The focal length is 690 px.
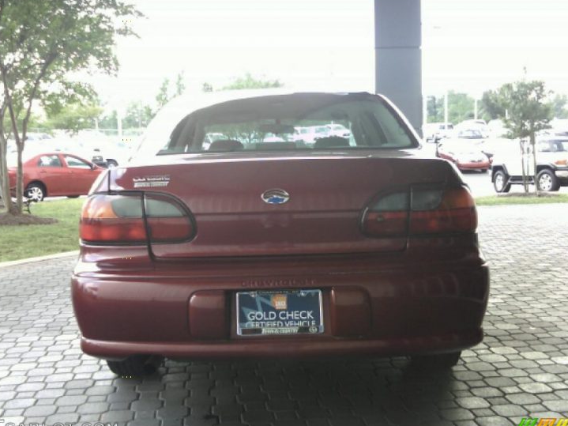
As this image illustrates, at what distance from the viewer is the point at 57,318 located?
17.2 ft

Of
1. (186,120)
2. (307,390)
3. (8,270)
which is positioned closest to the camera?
(307,390)

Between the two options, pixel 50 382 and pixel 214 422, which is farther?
pixel 50 382

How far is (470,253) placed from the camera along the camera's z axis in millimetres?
3042

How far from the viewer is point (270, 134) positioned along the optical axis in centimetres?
405

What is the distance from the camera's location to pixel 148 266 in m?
2.93

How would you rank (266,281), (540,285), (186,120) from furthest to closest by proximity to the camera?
(540,285)
(186,120)
(266,281)

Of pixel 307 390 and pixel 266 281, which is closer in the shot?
pixel 266 281

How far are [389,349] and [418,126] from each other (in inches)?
305

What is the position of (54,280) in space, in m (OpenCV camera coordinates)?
(-2.29, 0.68, 6.86)

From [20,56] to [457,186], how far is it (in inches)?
427

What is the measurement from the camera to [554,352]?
4112 mm

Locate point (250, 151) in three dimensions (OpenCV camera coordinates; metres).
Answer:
(-0.17, -0.31, 3.42)

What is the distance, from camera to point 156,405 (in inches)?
134

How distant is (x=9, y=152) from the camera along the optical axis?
2693 cm

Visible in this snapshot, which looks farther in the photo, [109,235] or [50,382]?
[50,382]

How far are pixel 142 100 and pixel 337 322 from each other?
36627mm

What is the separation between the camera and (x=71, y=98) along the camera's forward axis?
1336 centimetres

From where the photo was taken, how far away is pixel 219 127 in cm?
429

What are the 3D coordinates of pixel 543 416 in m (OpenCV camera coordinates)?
(1.18, 0.92, 3.11)

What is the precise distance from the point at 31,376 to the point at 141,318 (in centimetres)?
137

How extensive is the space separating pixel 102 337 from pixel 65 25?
9944 millimetres

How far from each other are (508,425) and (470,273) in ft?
2.29
